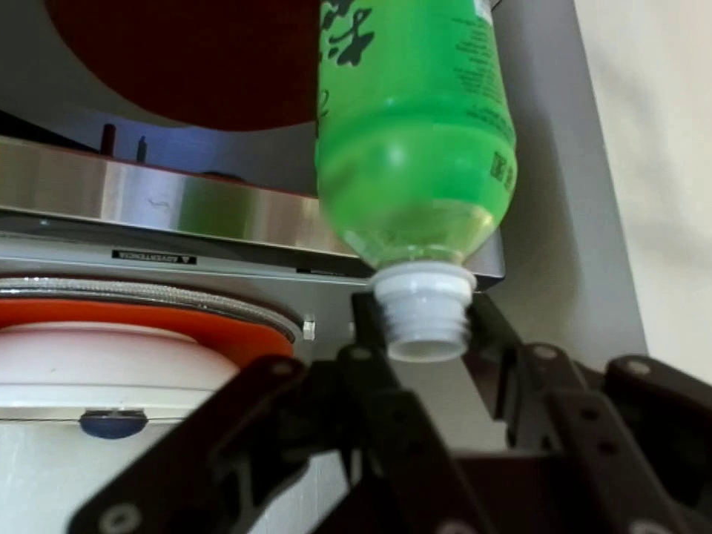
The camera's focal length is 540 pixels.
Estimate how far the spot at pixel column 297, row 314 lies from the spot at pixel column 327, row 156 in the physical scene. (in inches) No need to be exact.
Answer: 13 in
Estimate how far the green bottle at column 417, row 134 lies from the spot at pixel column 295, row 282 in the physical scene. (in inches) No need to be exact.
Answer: 10 in
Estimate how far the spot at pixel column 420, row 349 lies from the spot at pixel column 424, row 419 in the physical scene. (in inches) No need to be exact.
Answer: 2 in
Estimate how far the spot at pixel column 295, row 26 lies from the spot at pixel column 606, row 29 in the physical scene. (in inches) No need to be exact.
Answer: 10 in
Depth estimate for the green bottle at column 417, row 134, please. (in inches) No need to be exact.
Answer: 6 in
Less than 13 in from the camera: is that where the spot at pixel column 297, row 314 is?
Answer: no
